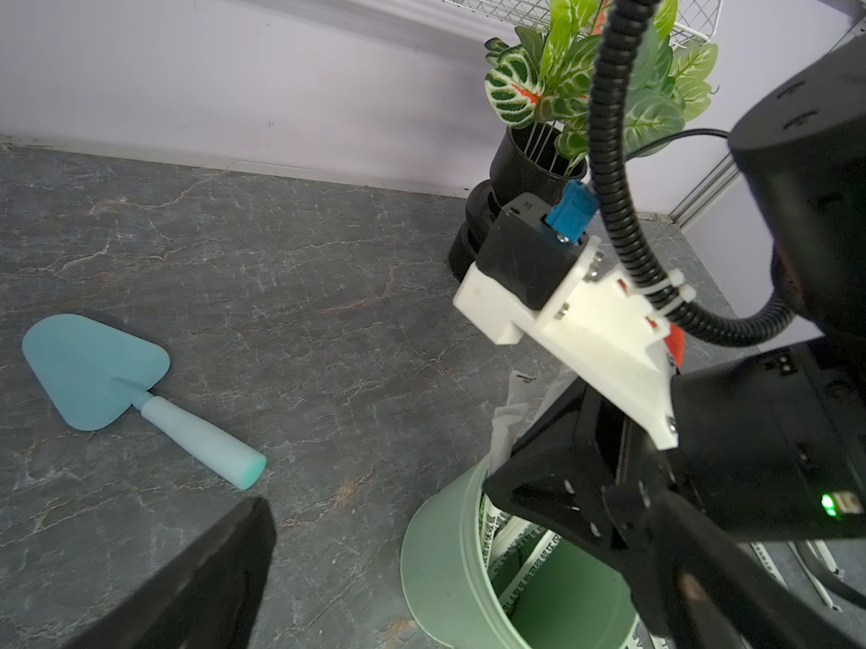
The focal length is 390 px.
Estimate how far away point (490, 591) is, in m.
0.185
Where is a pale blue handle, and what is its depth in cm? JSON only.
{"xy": [226, 455], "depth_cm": 28.5}
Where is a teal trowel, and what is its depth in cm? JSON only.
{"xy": [95, 367], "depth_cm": 30.9}
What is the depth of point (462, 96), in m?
0.507
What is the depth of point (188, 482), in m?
0.295
